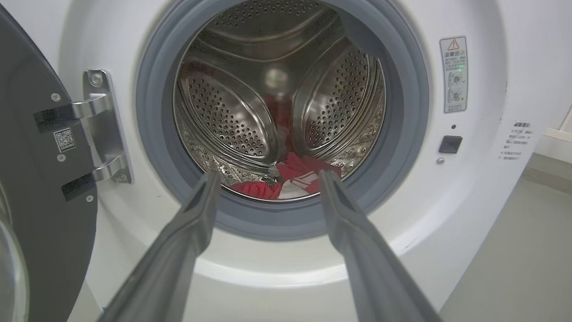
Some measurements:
**Question:** What distance separates point (221, 139) from the camera? Measure in centimetres.
**Answer:** 73.2

**Question:** What is the depth value of point (316, 69)? Measure in centimetres.
**Answer:** 65.5

**Question:** How far away from the viewer does point (411, 124) sit? Measure in centimetres.
**Answer:** 30.2

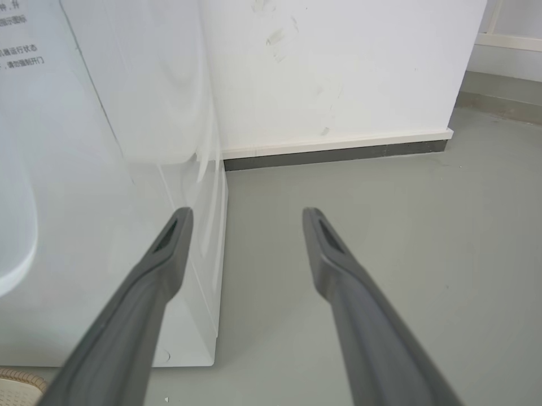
**Question:** What distance separates point (222, 391) from the camera? Measure in centimetres.
**Answer:** 42.7

**Question:** What is the depth value of point (482, 328)? Measure in centimetres.
**Answer:** 48.1

**Question:** How far away from the viewer does point (137, 357) sit? Measure in centimetres.
**Answer:** 6.0

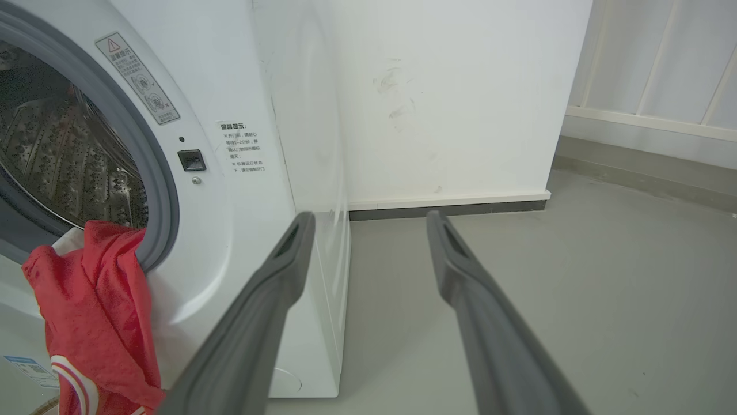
**Question:** What distance separates point (242, 251) from the camera? Measure in centimetres.
**Answer:** 32.6

**Question:** What is the depth value of point (139, 363)? Measure in centimetres.
**Answer:** 36.5

**Question:** How far away from the viewer does point (342, 302) sit? Measure in centimetres.
**Answer:** 63.9

